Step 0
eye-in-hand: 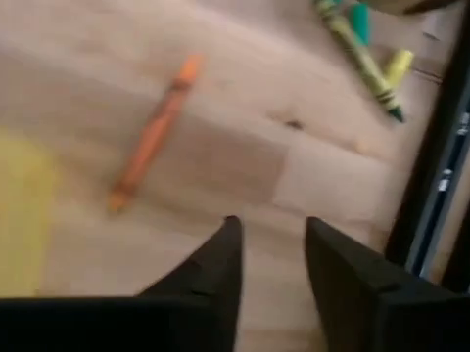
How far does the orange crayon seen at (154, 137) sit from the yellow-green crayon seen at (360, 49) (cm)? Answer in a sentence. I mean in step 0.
In the real scene, the yellow-green crayon seen at (360, 49) and the orange crayon seen at (154, 137) are separated by 13.4 centimeters, point to point.
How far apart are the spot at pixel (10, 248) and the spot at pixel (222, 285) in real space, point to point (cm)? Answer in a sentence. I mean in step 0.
The segment joining the spot at pixel (10, 248) and the spot at pixel (222, 285) has a length of 15.8 centimeters.
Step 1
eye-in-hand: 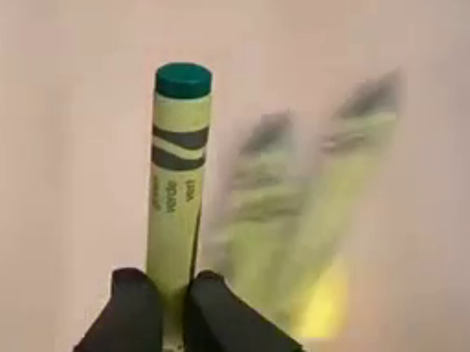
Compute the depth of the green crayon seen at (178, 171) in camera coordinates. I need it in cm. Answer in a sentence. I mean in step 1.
The camera sees the green crayon seen at (178, 171) at a depth of 8.8 centimeters.
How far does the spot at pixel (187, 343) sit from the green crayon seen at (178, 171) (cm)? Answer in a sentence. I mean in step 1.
The actual distance between the green crayon seen at (178, 171) and the spot at pixel (187, 343) is close to 2.6 centimeters.
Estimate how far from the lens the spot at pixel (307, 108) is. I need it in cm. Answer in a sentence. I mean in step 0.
The z-distance from the camera to the spot at pixel (307, 108) is 19.2 centimeters.
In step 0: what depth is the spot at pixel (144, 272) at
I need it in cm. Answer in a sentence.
The spot at pixel (144, 272) lies at roughly 18.3 centimeters from the camera.
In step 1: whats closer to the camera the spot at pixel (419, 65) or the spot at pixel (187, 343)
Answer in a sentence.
The nearer to the camera, of the spot at pixel (419, 65) and the spot at pixel (187, 343), is the spot at pixel (187, 343).
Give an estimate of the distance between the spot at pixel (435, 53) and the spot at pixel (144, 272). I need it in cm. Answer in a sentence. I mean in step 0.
The direct distance between the spot at pixel (435, 53) and the spot at pixel (144, 272) works out to 23.1 centimeters.
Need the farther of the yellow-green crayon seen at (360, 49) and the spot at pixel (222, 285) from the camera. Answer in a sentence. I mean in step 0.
Of the yellow-green crayon seen at (360, 49) and the spot at pixel (222, 285), the more remote from the camera is the yellow-green crayon seen at (360, 49).
